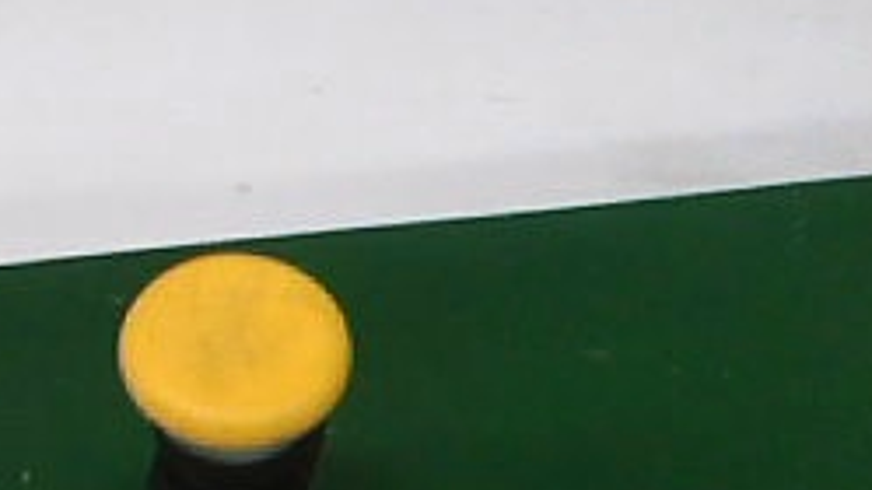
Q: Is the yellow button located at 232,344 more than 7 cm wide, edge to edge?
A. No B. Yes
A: A
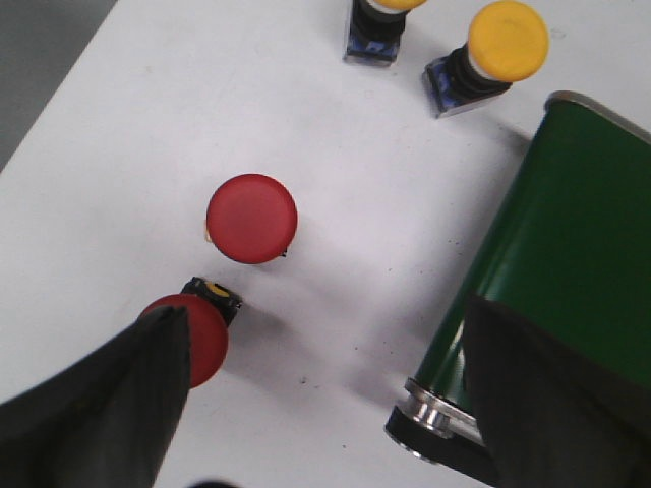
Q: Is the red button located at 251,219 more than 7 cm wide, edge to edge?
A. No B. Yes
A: A
